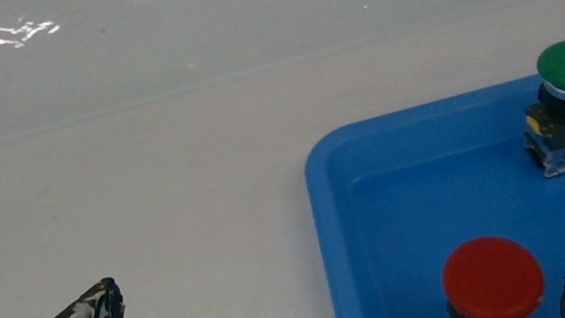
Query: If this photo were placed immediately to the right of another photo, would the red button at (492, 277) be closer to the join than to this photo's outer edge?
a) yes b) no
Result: b
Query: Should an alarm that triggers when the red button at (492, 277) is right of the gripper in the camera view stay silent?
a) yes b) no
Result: b
